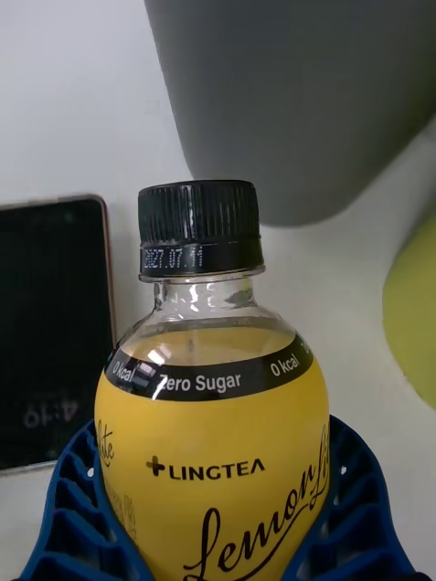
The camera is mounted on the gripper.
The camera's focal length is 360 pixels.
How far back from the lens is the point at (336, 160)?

18.6 cm

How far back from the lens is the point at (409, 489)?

22.2 cm

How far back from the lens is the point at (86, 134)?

29.2 cm

